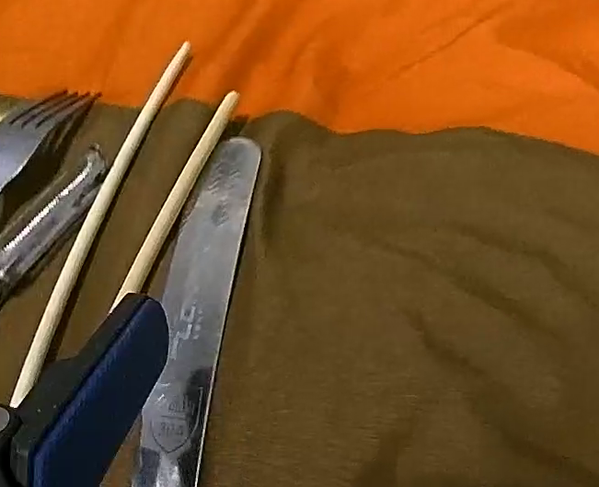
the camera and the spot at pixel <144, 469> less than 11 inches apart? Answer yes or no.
yes
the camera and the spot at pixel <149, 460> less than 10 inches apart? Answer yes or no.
yes
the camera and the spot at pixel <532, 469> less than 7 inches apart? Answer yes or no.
yes
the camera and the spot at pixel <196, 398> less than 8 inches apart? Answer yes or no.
yes
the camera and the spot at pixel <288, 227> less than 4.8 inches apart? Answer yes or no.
no
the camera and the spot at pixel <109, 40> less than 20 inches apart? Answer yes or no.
yes
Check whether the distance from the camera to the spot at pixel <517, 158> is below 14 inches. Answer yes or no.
yes
